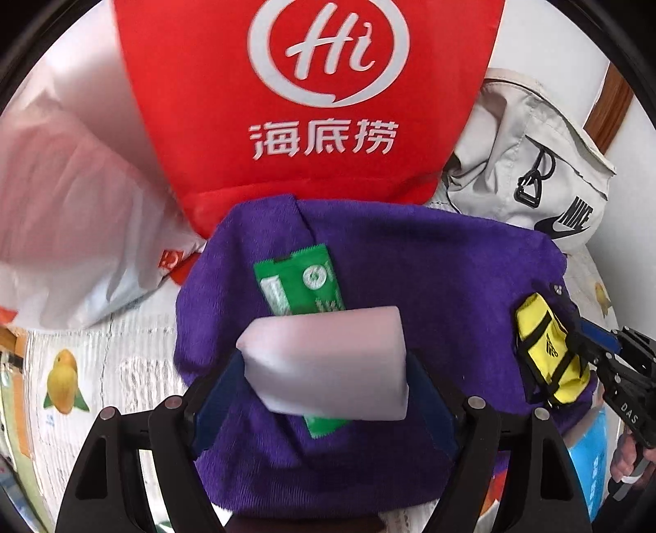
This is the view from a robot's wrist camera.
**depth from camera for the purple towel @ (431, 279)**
About 0.200 m from the camera.

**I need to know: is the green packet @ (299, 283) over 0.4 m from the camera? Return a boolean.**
False

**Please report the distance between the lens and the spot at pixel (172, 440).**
Close to 0.052 m.

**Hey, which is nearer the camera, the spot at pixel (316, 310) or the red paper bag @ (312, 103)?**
The red paper bag @ (312, 103).

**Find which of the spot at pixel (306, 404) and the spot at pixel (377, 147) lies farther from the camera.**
The spot at pixel (377, 147) is the farther one.

